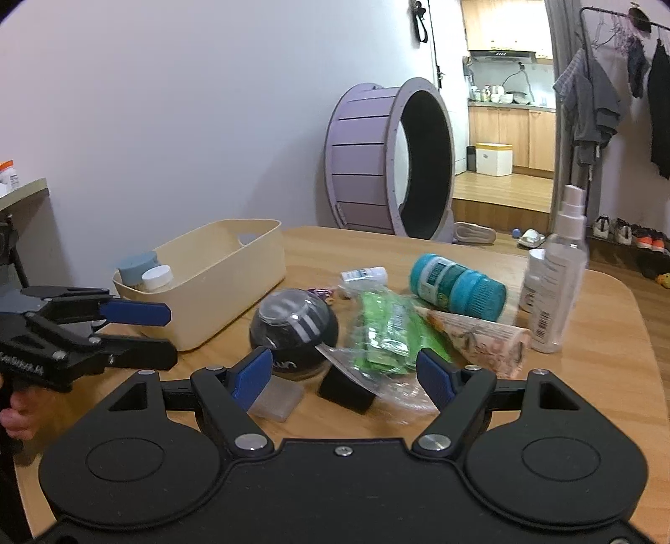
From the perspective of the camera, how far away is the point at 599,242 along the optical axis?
1.31 m

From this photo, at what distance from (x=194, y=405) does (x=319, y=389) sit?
0.14 meters

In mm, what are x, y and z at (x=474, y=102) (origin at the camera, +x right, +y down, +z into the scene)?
(1448, -1930, 2840)

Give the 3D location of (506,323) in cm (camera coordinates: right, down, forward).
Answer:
(15.6, 4.4, 26.8)

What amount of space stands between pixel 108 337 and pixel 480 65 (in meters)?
4.12

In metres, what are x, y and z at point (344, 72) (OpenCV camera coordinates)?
(0.008, -0.996, 1.289)

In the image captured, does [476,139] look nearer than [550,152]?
No

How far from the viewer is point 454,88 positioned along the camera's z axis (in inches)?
97.77

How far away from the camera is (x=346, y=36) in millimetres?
1224

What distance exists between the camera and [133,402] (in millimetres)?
72

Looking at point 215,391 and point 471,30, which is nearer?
point 215,391

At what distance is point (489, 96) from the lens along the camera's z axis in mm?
2819

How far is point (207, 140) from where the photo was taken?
2.862ft

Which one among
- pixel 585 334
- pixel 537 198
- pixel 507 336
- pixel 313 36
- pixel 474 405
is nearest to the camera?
pixel 474 405

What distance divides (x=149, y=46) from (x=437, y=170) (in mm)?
1535

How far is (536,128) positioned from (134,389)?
3.62m

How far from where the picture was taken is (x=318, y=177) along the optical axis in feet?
4.40

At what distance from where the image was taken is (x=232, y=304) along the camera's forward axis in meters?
0.31

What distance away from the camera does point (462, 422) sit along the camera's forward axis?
0.06 metres

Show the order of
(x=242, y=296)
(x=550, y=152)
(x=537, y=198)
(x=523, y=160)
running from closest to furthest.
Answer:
(x=242, y=296) → (x=537, y=198) → (x=550, y=152) → (x=523, y=160)

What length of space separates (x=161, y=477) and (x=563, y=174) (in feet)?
6.58

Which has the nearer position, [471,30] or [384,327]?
[384,327]

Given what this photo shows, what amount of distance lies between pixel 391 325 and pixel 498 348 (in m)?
0.09
